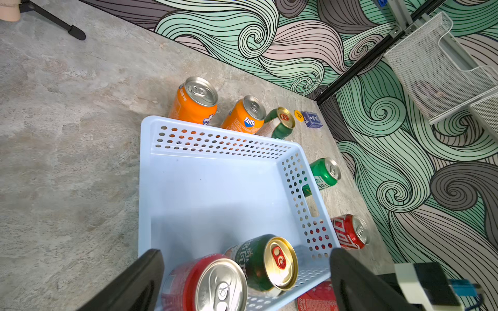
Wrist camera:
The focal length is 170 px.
**Question:** Does the extended centerline of the gripper come within 5 cm of the orange can at column 194, row 108? Return a boolean.
**Answer:** false

**Question:** Is the gripper currently to the right of the basket at column 223, row 180, so that it must move left? Return a boolean.
**Answer:** true

**Question:** how much further does the gripper need to advance to be level with the green can at column 277, row 127
Answer in cm. Leave out the unit.
**Answer:** 29.5

**Question:** Please say whether the green can at column 277, row 127 lies to the right of the robot's hand. Return a boolean.
**Answer:** true

**Question:** How much more forward travel do the fingers need to be level with the basket at column 223, row 180 in cm? Leave out the unit.
**Answer:** 23.2

**Question:** Along the approach vector, what's the offset from the TCP to the orange can at column 194, row 108 in cm? Leave out the unit.
**Answer:** 20.2

